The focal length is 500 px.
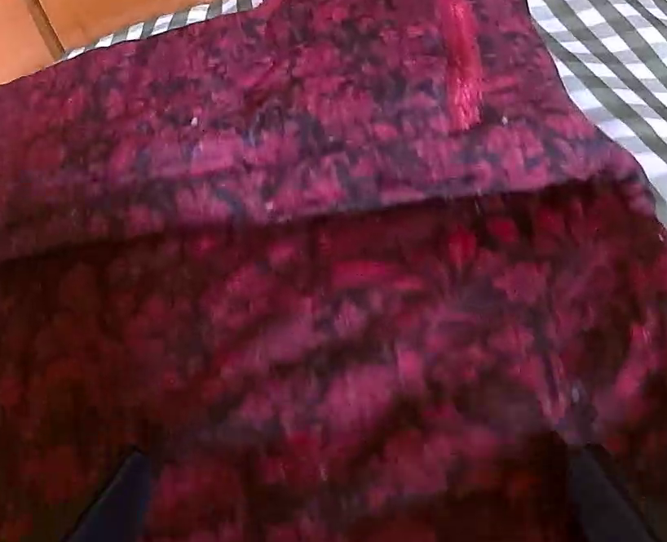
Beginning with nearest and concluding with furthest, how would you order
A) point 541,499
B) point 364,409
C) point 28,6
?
1. point 541,499
2. point 364,409
3. point 28,6

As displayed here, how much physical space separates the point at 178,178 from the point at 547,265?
0.439ft

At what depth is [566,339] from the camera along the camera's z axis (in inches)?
4.94

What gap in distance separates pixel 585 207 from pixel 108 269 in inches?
6.89

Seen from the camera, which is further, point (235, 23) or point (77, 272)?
point (235, 23)

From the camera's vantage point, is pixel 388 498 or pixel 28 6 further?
pixel 28 6

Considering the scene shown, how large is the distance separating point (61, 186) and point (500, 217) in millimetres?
176

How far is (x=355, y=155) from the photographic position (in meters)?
0.173

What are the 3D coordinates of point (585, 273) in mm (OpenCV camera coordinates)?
(73, 0, 136)

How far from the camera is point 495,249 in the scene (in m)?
0.147

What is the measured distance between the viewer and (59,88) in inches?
9.25

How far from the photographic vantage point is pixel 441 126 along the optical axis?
0.559 ft

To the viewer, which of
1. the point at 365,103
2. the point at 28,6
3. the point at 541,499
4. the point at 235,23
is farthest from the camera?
the point at 28,6

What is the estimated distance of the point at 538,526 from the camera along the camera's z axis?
0.101 meters

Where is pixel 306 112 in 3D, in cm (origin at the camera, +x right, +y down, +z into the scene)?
(-1.0, -6.0, 18.6)

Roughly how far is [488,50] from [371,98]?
0.218 feet

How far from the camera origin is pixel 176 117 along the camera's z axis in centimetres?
20.1

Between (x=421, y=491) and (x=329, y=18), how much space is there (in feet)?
0.678

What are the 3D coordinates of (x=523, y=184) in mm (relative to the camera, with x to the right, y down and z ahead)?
(63, -30, 160)

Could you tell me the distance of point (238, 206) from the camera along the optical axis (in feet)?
0.589

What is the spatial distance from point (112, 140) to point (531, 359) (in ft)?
0.600

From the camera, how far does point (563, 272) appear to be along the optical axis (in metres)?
0.138

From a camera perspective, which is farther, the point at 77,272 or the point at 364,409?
the point at 77,272
